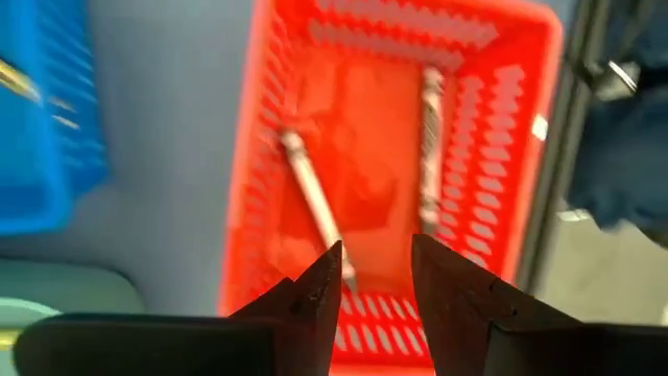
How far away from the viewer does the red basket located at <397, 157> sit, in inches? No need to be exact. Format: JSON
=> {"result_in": 7}
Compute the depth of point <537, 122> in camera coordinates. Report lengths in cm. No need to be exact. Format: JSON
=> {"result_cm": 13}
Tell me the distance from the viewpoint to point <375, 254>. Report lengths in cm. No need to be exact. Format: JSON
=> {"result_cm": 19}
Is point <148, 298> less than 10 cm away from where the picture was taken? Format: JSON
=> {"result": false}
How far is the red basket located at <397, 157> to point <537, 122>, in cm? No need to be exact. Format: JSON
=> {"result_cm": 7}
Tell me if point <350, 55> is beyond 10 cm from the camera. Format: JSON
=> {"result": true}
